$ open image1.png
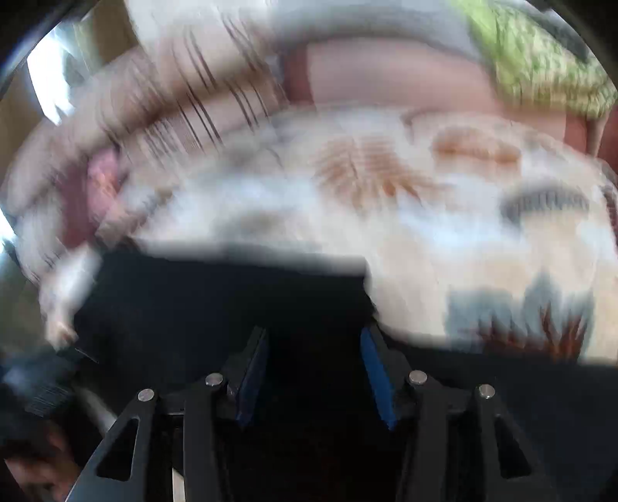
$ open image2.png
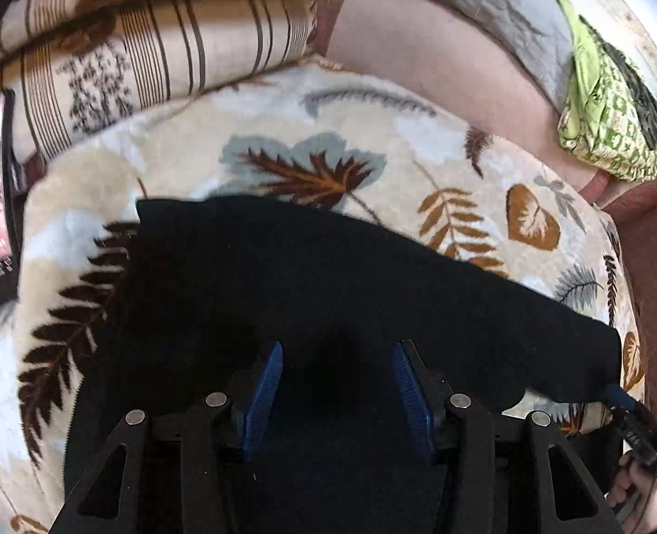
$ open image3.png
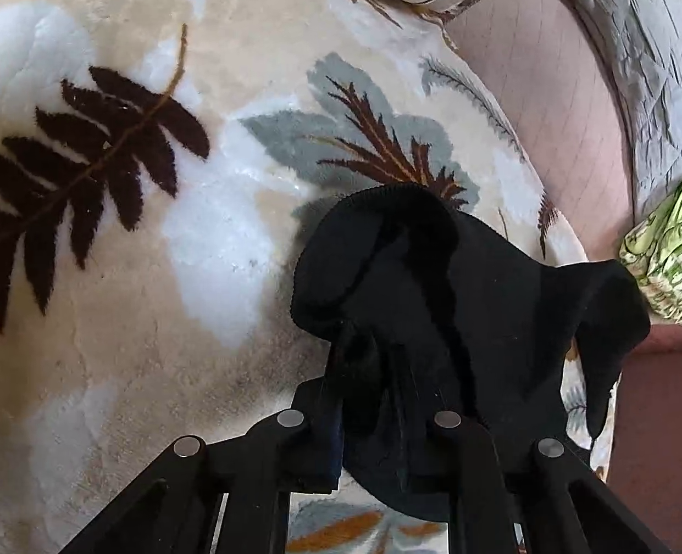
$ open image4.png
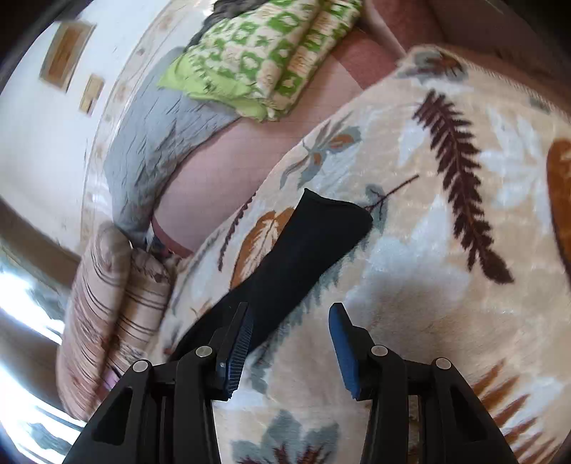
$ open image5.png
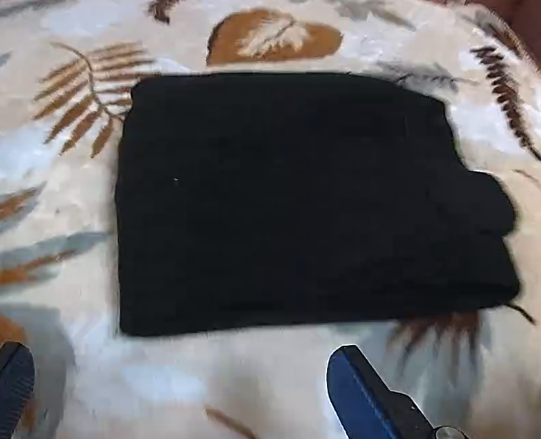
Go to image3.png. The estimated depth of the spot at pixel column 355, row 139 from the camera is 16.6 centimeters.
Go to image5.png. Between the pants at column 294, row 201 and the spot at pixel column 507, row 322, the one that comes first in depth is the pants at column 294, row 201.
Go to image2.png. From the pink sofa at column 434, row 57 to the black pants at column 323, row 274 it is 42.7 centimeters.
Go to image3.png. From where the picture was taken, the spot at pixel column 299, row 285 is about 12.7 centimeters away.
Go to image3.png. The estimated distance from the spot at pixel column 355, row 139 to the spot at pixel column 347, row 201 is 4.9 centimeters.
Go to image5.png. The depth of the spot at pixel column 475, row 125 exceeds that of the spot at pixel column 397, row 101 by 9.2 centimeters.
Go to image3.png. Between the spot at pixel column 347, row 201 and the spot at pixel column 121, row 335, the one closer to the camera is the spot at pixel column 121, row 335.
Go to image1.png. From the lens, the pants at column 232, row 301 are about 13.6 centimeters away.
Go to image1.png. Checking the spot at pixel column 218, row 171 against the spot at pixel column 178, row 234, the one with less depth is the spot at pixel column 178, row 234.
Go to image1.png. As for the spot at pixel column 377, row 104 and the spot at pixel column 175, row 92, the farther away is the spot at pixel column 377, row 104.
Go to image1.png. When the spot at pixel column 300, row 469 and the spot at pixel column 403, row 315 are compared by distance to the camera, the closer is the spot at pixel column 300, row 469.
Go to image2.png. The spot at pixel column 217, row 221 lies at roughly 16.6 centimeters from the camera.
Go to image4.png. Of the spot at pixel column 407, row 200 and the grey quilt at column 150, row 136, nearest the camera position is the spot at pixel column 407, row 200.
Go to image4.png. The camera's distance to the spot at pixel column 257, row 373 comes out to 19.5 centimeters.
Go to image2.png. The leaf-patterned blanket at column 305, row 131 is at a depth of 24.7 centimeters.
